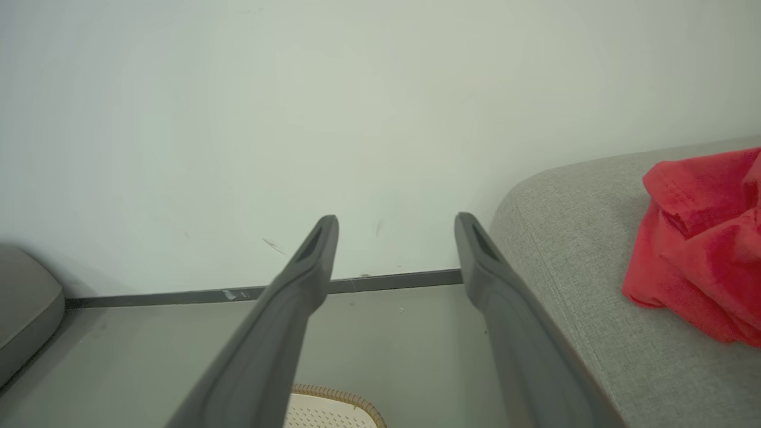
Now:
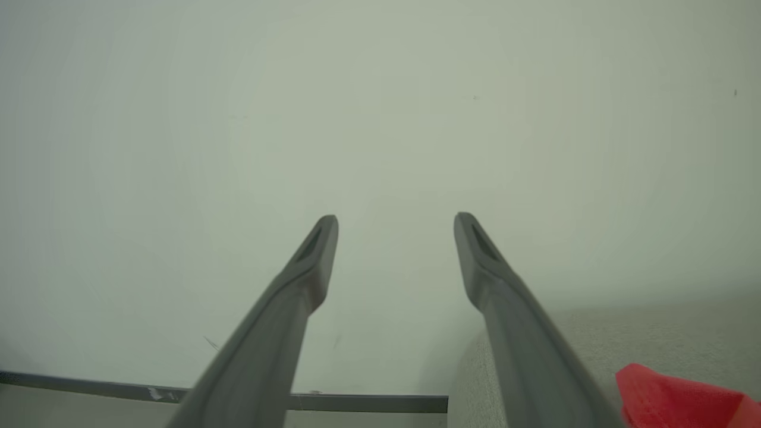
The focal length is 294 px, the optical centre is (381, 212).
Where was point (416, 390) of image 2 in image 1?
[454, 264]
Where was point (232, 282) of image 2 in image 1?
[278, 184]
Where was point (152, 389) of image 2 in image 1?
[226, 291]
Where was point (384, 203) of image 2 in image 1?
[411, 80]
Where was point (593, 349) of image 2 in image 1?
[621, 175]
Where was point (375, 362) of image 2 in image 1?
[415, 243]
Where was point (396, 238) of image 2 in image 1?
[425, 117]
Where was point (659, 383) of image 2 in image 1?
[681, 163]
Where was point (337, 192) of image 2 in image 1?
[363, 75]
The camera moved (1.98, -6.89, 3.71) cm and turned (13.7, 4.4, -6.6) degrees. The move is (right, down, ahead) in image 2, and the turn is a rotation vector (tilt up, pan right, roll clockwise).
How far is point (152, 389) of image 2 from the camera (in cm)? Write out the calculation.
Match in image 1: (226, 291)
Lens distortion: too large to triangulate
Depth by eye ≈ 64.1 cm
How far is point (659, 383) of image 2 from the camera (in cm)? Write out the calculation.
Match in image 1: (681, 163)
Lens distortion: too large to triangulate
Depth by eye ≈ 17.5 cm
